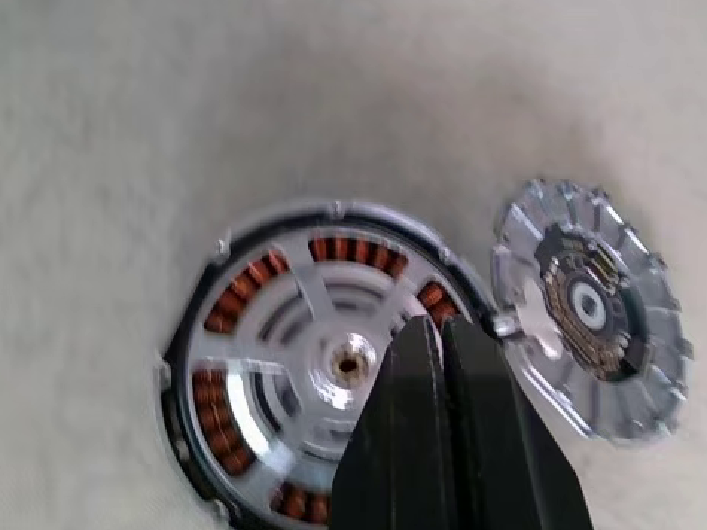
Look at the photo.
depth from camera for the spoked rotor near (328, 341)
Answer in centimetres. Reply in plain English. The range from the camera to the spoked rotor near (328, 341) is 14.5 cm.
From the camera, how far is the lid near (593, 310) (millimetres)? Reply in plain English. The lid near (593, 310) is at a depth of 190 mm.
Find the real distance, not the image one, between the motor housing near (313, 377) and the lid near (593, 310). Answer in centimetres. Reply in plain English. Measured point to point, the motor housing near (313, 377) and the lid near (593, 310) are 10.1 cm apart.
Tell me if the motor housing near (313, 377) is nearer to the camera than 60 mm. No.
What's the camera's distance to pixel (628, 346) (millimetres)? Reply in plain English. In this image, the depth of pixel (628, 346) is roughly 192 mm.
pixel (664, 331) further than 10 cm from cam Yes.
